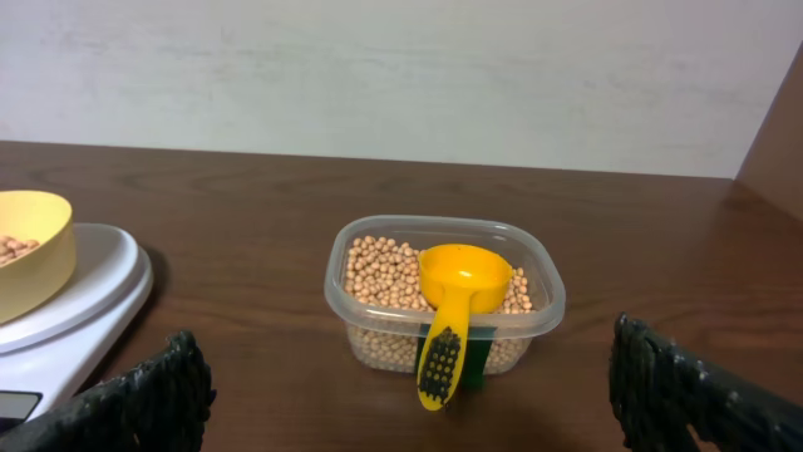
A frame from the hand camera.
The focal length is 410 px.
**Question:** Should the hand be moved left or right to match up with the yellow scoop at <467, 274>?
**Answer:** right

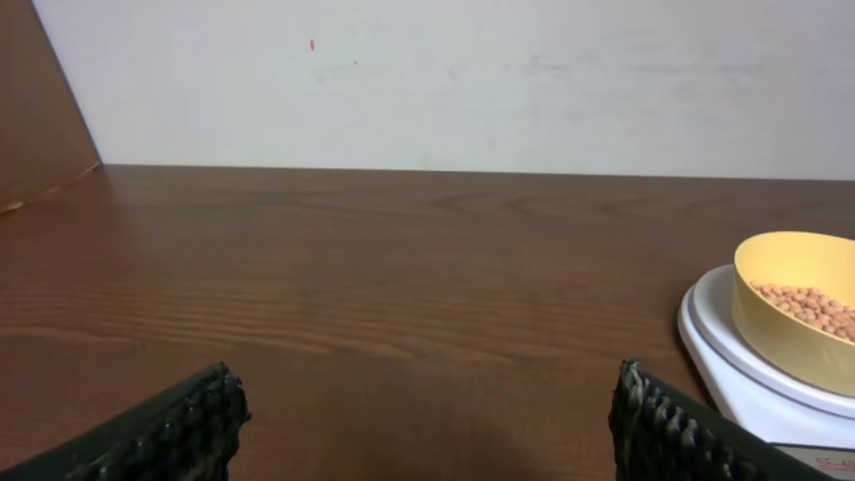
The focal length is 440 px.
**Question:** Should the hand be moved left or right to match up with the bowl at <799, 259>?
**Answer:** right

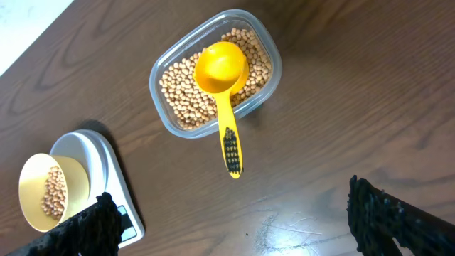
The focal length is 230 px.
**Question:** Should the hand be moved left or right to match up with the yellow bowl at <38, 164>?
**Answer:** left

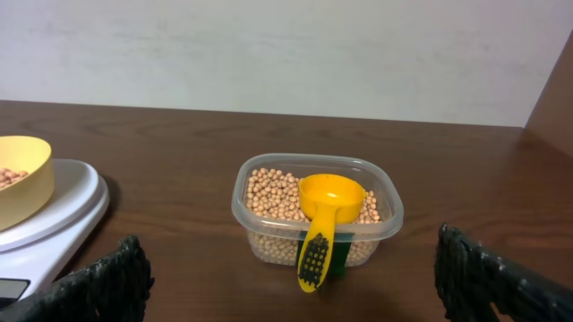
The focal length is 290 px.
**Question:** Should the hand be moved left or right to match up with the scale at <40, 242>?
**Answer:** left

